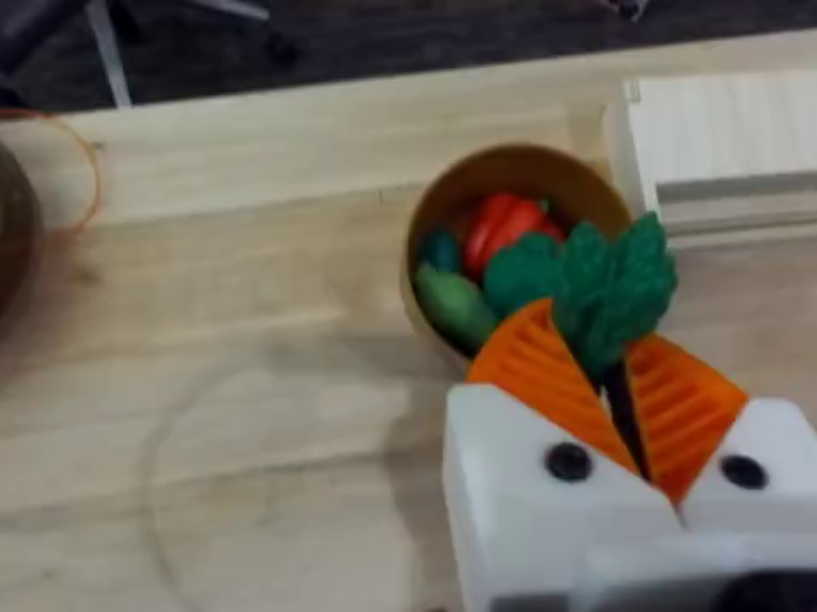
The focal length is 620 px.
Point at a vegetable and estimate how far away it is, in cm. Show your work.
Position in the image: (511, 215)
Edges: (466, 246), (544, 209)
Apparent span = √((544 - 466)² + (246 - 209)²) = 86 px
True span ≈ 5.5 cm
Depth = focal length · true span / apparent span = 620 · 5.5 / 86 = 39.7 cm
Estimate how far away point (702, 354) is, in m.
0.449
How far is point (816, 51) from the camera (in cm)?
50.7
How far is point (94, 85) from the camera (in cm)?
142.0
